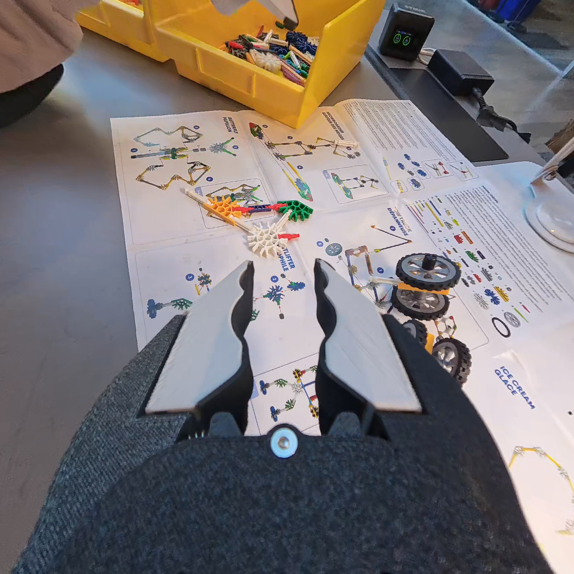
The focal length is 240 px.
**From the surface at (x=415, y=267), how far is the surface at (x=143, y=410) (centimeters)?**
20.3 cm

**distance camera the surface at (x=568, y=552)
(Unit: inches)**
6.1 in

